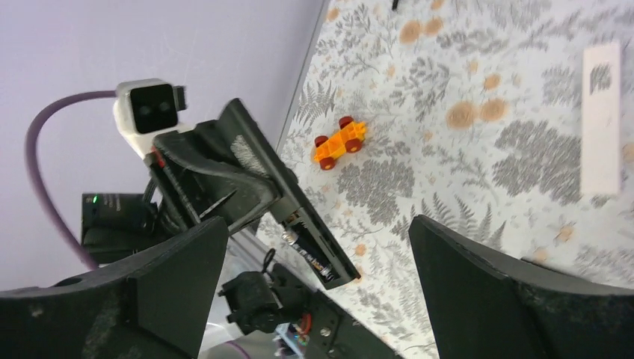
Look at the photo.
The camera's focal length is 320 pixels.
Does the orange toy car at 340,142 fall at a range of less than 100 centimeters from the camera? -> yep
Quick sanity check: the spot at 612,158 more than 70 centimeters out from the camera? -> nope
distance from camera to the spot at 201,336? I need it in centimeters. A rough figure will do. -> Maybe 12 centimeters.
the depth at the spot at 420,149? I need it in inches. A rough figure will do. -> Maybe 19 inches.
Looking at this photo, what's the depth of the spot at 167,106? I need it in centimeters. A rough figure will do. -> Its depth is about 29 centimeters.
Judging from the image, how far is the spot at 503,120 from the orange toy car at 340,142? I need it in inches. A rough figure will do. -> Estimated: 10 inches.
